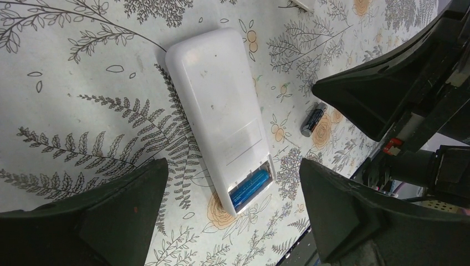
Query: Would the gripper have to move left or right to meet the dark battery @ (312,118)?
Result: right
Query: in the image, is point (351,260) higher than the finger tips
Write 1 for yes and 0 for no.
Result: 0.
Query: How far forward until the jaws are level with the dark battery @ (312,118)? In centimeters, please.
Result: Still 9.4 centimeters.
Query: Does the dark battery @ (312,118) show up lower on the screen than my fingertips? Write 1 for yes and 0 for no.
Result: 0.
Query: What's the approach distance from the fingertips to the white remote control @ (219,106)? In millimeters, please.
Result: 30 millimeters forward.
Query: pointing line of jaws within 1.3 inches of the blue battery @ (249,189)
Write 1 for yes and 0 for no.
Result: 0
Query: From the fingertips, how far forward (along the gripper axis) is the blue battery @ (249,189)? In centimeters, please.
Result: About 0.9 centimeters, forward only.
